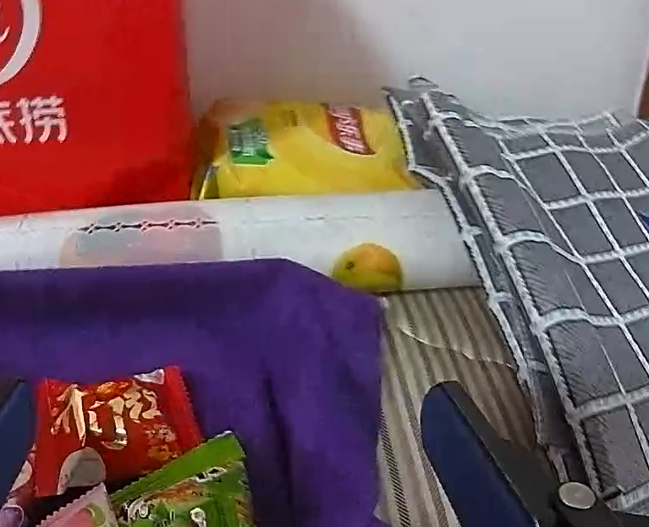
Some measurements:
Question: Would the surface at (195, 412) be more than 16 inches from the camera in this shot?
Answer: no

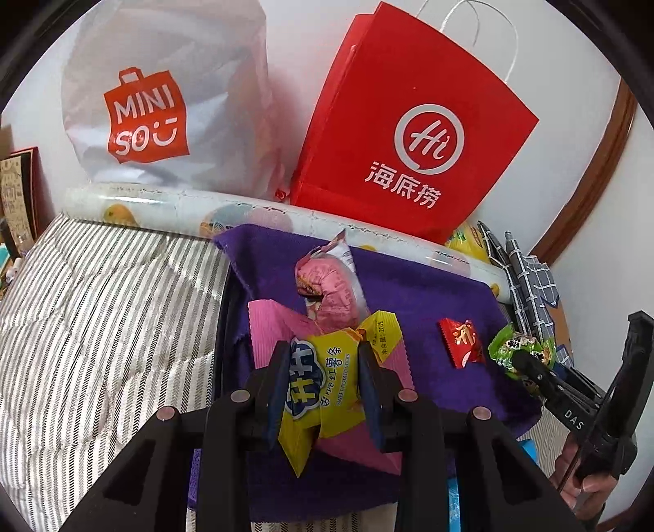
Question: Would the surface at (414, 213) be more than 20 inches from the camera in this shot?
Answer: no

